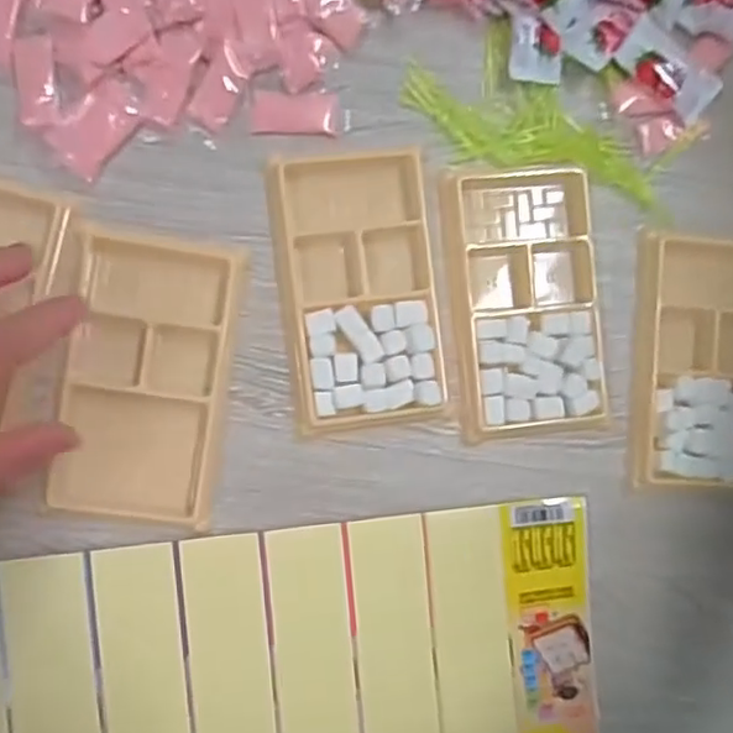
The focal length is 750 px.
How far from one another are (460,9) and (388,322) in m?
0.16

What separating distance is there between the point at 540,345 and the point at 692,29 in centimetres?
18.9

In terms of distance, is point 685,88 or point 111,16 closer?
point 111,16

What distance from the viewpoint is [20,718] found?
0.33 metres

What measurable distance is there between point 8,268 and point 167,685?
7.82 inches

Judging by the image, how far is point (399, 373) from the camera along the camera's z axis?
14.27 inches

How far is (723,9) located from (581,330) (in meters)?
0.19

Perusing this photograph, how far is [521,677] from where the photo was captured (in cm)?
37.1

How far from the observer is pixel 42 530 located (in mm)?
337

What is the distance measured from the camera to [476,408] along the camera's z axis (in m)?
0.37

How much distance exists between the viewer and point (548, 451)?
15.26 inches

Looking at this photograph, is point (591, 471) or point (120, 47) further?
point (591, 471)

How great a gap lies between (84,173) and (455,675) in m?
0.30

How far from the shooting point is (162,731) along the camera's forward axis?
1.107 ft

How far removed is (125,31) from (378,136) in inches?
5.01

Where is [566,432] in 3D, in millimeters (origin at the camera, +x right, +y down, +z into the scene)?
(102, 34, 380)

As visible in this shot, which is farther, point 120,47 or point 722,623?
point 722,623

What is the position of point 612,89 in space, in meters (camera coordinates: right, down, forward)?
(0.126, -0.142, 0.396)

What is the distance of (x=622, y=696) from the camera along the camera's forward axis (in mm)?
387

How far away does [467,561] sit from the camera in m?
0.37

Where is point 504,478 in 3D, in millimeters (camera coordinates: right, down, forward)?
(71, 58, 382)
